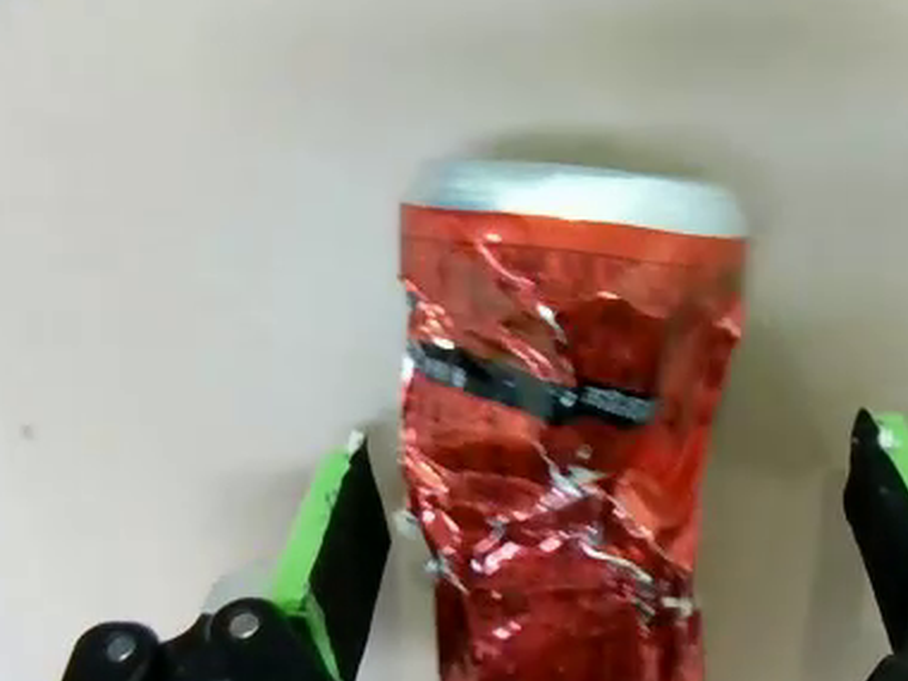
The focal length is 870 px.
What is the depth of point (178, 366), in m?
0.158
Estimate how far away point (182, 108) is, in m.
0.154
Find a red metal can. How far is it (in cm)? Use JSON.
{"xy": [574, 292], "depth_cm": 11.1}
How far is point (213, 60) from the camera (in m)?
0.153
